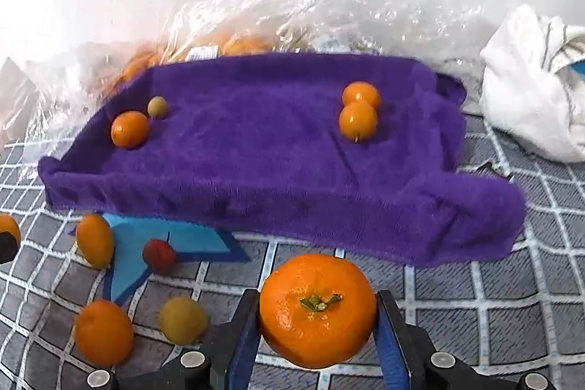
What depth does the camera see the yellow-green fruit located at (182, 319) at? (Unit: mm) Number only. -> 158
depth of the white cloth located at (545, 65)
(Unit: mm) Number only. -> 216
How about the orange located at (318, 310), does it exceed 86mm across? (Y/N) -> N.
